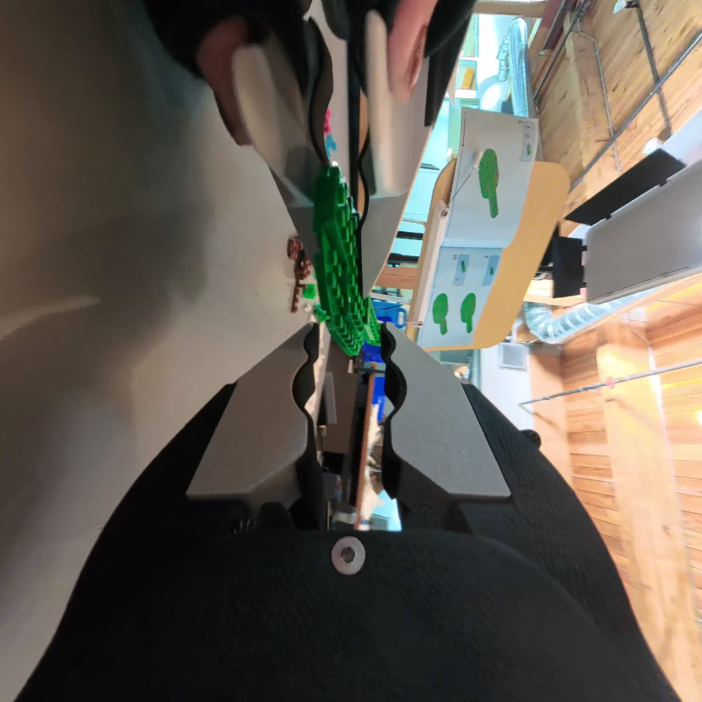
distance camera the instruction booklet near (475, 243)
Measure in inches. Number only.
=> 19
When you look at this photo, can you tell me which of the two, point (503, 56) or point (97, 419), is positioned farther away from the camera that took it?
=> point (503, 56)
Could you estimate how far point (551, 74) is from the camera (inches)? Number only.
=> 178
Depth check: is point (343, 305) in front of point (392, 23) from the camera's point of view? (Y/N)
=> N
Which is nearer in depth, point (439, 531) or point (585, 204)?
=> point (439, 531)
